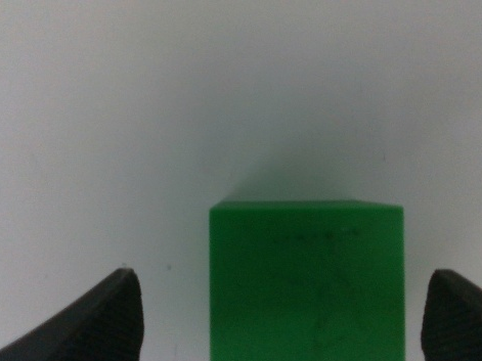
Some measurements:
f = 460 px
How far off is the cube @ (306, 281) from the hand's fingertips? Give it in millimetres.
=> About 9 millimetres from the cube @ (306, 281).
